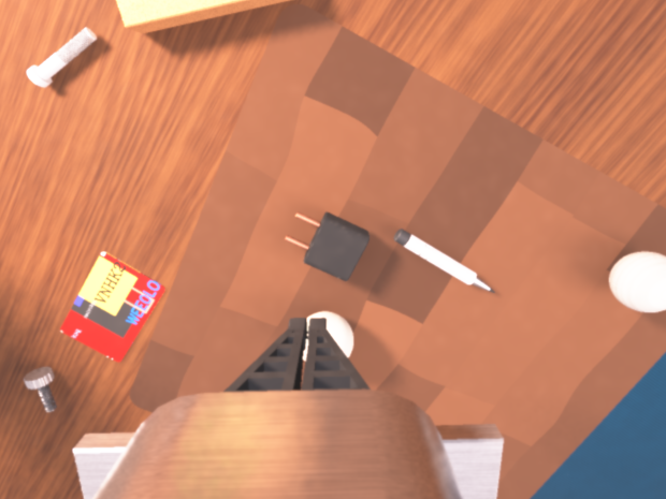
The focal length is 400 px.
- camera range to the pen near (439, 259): 290 mm
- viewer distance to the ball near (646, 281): 264 mm
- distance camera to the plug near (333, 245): 275 mm
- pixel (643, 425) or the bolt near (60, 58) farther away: pixel (643, 425)
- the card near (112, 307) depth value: 320 mm
